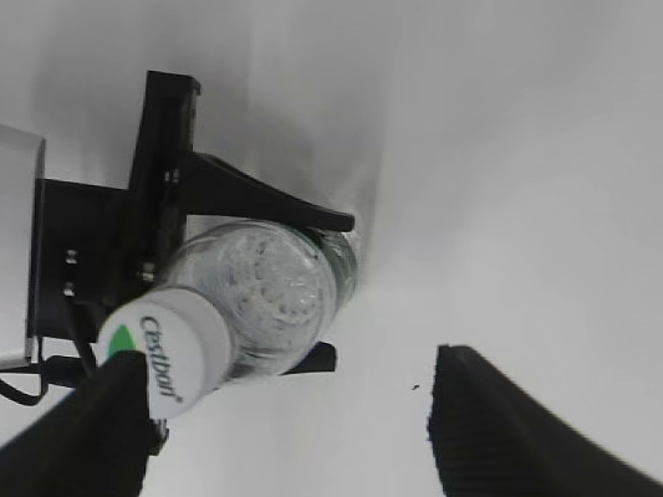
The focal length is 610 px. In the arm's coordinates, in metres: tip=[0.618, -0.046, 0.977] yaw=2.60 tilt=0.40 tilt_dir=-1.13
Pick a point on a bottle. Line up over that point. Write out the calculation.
Bottle: at (251, 291)
Where the gripper would land: (412, 239)
Error right in the image ≈ -0.044 m
Error up in the image ≈ -0.004 m
Image right, in the arm's axes = (cos(yaw), sin(yaw)) = (cos(2.60), sin(2.60)) = (-0.857, 0.516)
Image up, in the arm's axes = (-sin(yaw), cos(yaw)) = (-0.516, -0.857)
Move = error right × image right + error up × image up = -0.044 × (-0.857, 0.516) + (-0.004) × (-0.516, -0.857) = (0.040, -0.019) m
Goal = tip + move = (0.618, -0.046) + (0.040, -0.019) = (0.658, -0.065) m
Distance to move = √(0.040² + (-0.019)²) = 0.044 m
Lined up before the move (within 0.02 m)? 0.044 ≥ 0.02, so no
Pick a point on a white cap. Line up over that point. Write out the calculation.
White cap: at (172, 324)
Where the gripper would land: (412, 239)
Error right in the image ≈ -0.039 m
Error up in the image ≈ 0.003 m
Image right, in the arm's axes = (cos(yaw), sin(yaw)) = (cos(2.60), sin(2.60)) = (-0.857, 0.516)
Image up, in the arm's axes = (-sin(yaw), cos(yaw)) = (-0.516, -0.857)
Move = error right × image right + error up × image up = -0.039 × (-0.857, 0.516) + 0.003 × (-0.516, -0.857) = (0.032, -0.023) m
Goal = tip + move = (0.618, -0.046) + (0.032, -0.023) = (0.650, -0.069) m
Distance to move = √(0.032² + (-0.023)²) = 0.039 m
Lined up before the move (within 0.02 m)? 0.039 ≥ 0.02, so no
